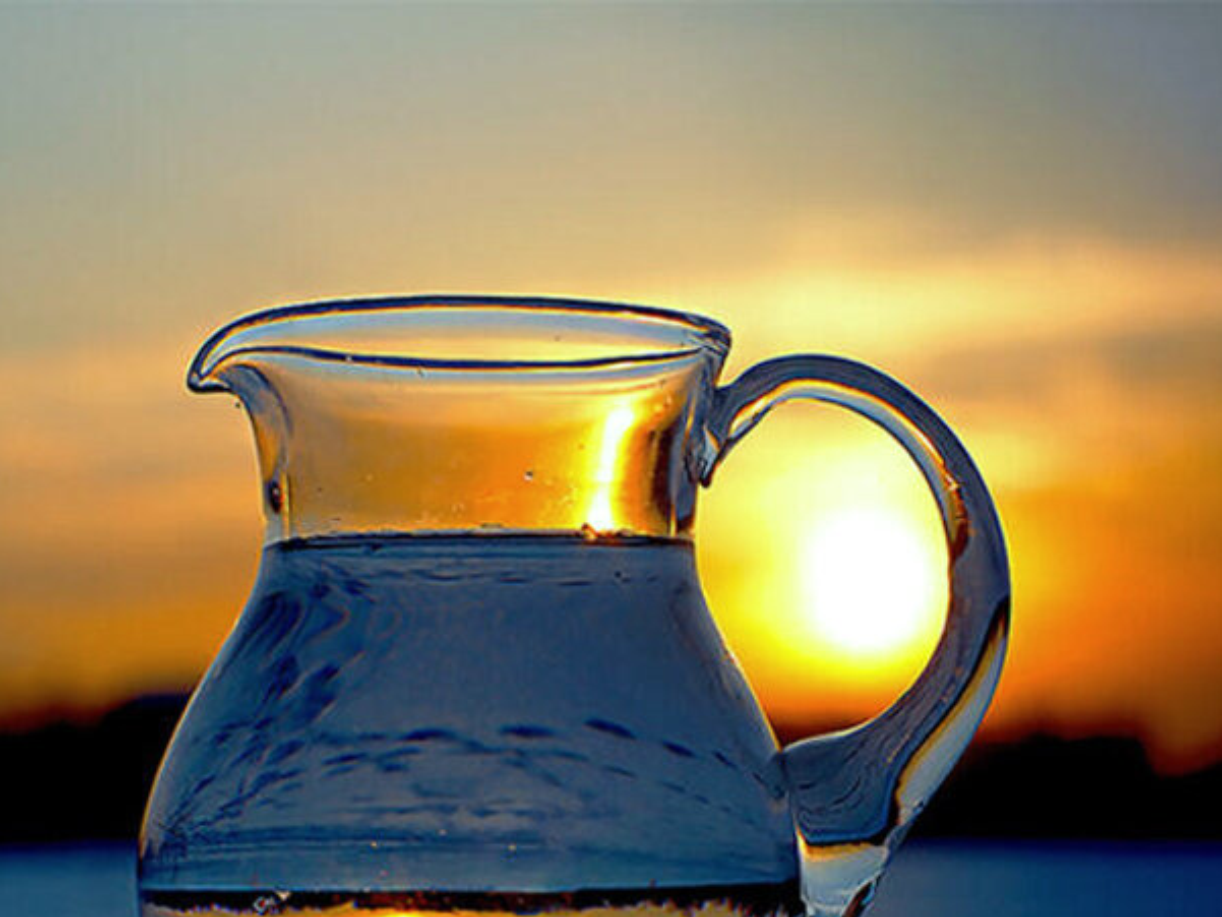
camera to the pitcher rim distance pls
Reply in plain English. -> Approximately 65.6 centimetres.
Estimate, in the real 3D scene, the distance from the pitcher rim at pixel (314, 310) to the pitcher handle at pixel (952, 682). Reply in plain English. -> Best guess: 14.7 centimetres.
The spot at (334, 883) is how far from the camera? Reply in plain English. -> It's 60.2 centimetres away.
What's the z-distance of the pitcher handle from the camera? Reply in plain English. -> Close to 65.3 centimetres.
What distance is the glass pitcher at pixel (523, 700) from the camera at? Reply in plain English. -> The depth is 60.8 centimetres.
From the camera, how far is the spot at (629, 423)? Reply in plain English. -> Approximately 64.6 centimetres.
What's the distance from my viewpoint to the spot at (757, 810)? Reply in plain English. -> That's 62.9 centimetres.
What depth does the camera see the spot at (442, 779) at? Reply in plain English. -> Approximately 60.1 centimetres.
